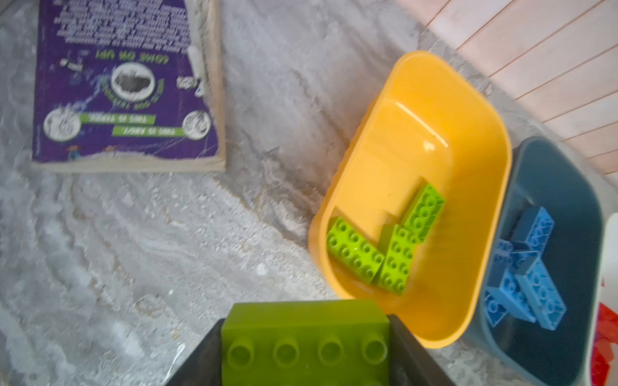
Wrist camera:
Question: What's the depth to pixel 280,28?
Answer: approx. 26.0 cm

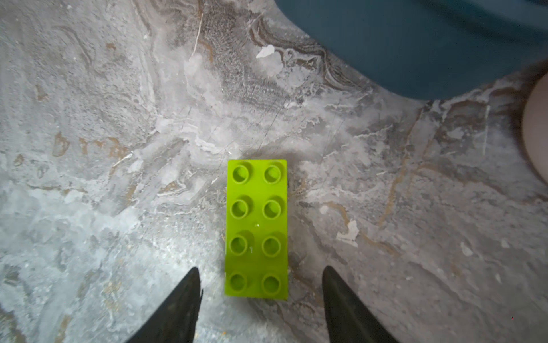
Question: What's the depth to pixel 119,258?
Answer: approx. 12.2 cm

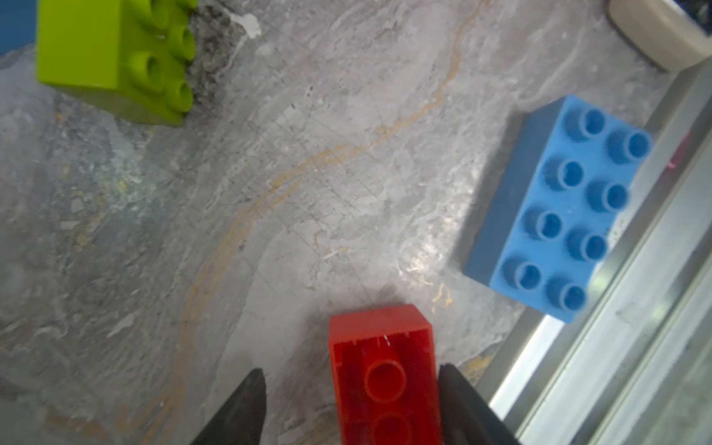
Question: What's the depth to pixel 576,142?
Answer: approx. 9.1 cm

